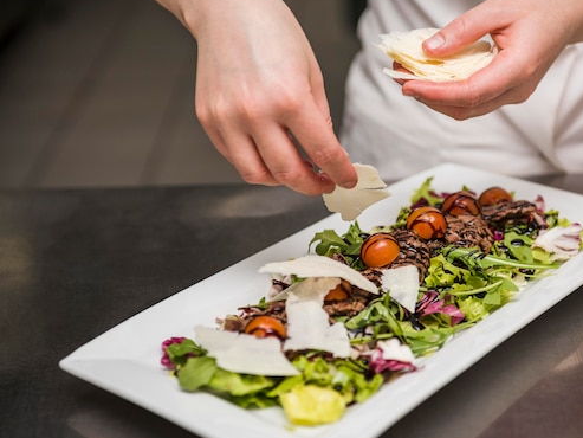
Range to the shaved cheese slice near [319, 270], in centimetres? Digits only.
79.7
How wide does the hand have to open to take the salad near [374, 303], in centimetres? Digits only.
9.3
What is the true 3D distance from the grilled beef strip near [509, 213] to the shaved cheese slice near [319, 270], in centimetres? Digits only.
17.6
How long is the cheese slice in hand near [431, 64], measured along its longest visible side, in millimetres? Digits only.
76
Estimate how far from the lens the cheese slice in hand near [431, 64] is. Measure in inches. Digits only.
34.6
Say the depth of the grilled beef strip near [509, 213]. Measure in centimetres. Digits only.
91.4
